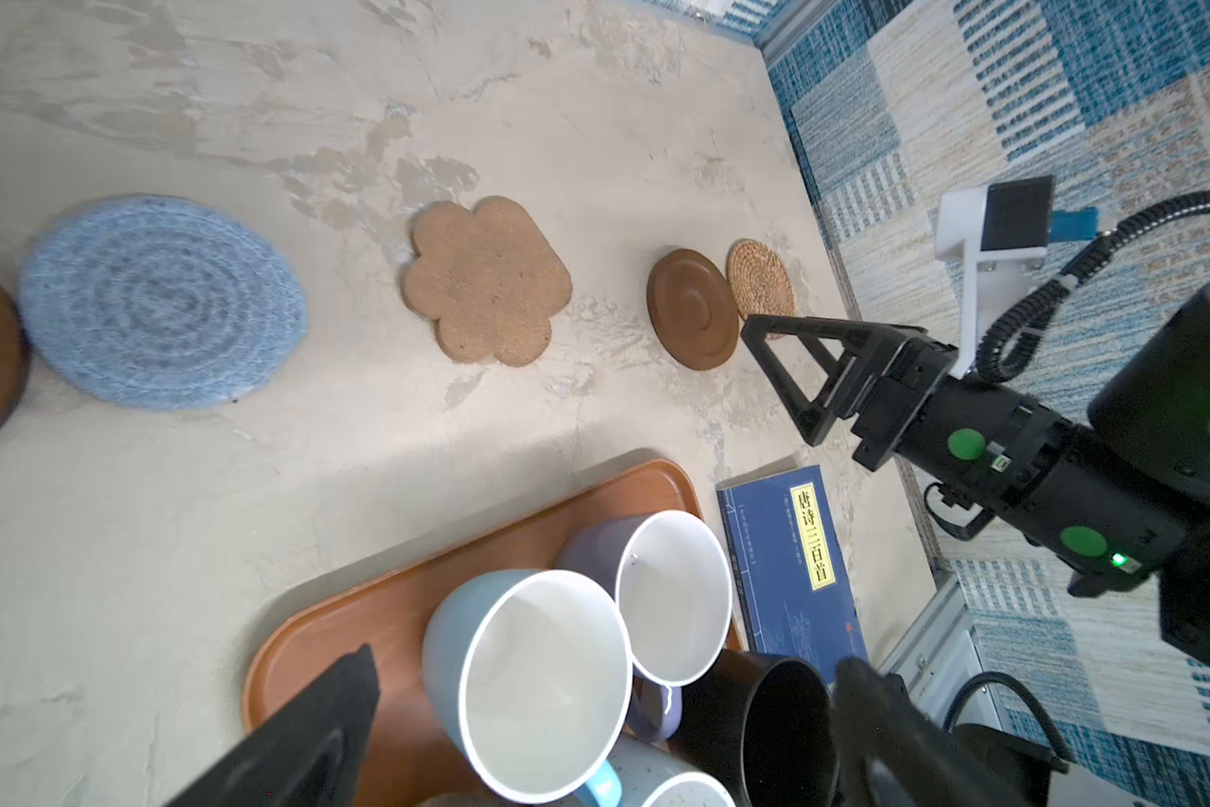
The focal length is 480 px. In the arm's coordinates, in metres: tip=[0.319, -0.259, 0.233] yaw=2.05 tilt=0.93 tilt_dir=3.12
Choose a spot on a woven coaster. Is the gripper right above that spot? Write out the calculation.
Woven coaster: pixel (162, 303)
Going straight down, the gripper lands at: (389, 618)
Offset right in the image ≈ -0.123 m
Offset up in the image ≈ 0.142 m
Image right, in the arm's axes = (cos(yaw), sin(yaw)) = (cos(2.05), sin(2.05)) = (-0.461, 0.887)
Image up, in the arm's axes = (-sin(yaw), cos(yaw)) = (-0.887, -0.461)
Move = offset right × image right + offset up × image up = -0.123 × (-0.461, 0.887) + 0.142 × (-0.887, -0.461) = (-0.069, -0.175) m
Goal = tip + move = (0.319, -0.259) + (-0.069, -0.175) = (0.250, -0.434) m
Length of the move = √((-0.069)² + (-0.175)²) = 0.188 m
Lined up (within 0.02 m)? 0.188 ≥ 0.02, so no
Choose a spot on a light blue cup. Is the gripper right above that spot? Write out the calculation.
Light blue cup: pixel (526, 661)
Going straight down, the gripper lands at: (389, 618)
Offset right in the image ≈ 0.069 m
Offset up in the image ≈ -0.023 m
Image right, in the arm's axes = (cos(yaw), sin(yaw)) = (cos(2.05), sin(2.05)) = (-0.461, 0.887)
Image up, in the arm's axes = (-sin(yaw), cos(yaw)) = (-0.887, -0.461)
Move = offset right × image right + offset up × image up = 0.069 × (-0.461, 0.887) + (-0.023) × (-0.887, -0.461) = (-0.011, 0.072) m
Goal = tip + move = (0.319, -0.259) + (-0.011, 0.072) = (0.308, -0.187) m
Length of the move = √((-0.011)² + 0.072²) = 0.073 m
Lined up (within 0.02 m)? 0.073 ≥ 0.02, so no
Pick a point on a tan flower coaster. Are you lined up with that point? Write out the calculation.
Tan flower coaster: pixel (488, 279)
Going straight down, the gripper lands at: (389, 618)
Offset right in the image ≈ 0.039 m
Offset up in the image ≈ 0.207 m
Image right, in the arm's axes = (cos(yaw), sin(yaw)) = (cos(2.05), sin(2.05)) = (-0.461, 0.887)
Image up, in the arm's axes = (-sin(yaw), cos(yaw)) = (-0.887, -0.461)
Move = offset right × image right + offset up × image up = 0.039 × (-0.461, 0.887) + 0.207 × (-0.887, -0.461) = (-0.202, -0.061) m
Goal = tip + move = (0.319, -0.259) + (-0.202, -0.061) = (0.117, -0.320) m
Length of the move = √((-0.202)² + (-0.061)²) = 0.211 m
Lined up (within 0.02 m)? 0.211 ≥ 0.02, so no
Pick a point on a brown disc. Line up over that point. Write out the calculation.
Brown disc: pixel (692, 309)
Going straight down, the gripper lands at: (389, 618)
Offset right in the image ≈ 0.235 m
Offset up in the image ≈ 0.243 m
Image right, in the arm's axes = (cos(yaw), sin(yaw)) = (cos(2.05), sin(2.05)) = (-0.461, 0.887)
Image up, in the arm's axes = (-sin(yaw), cos(yaw)) = (-0.887, -0.461)
Move = offset right × image right + offset up × image up = 0.235 × (-0.461, 0.887) + 0.243 × (-0.887, -0.461) = (-0.324, 0.096) m
Goal = tip + move = (0.319, -0.259) + (-0.324, 0.096) = (-0.005, -0.163) m
Length of the move = √((-0.324)² + 0.096²) = 0.338 m
Lined up already (within 0.02 m)? 0.338 ≥ 0.02, so no
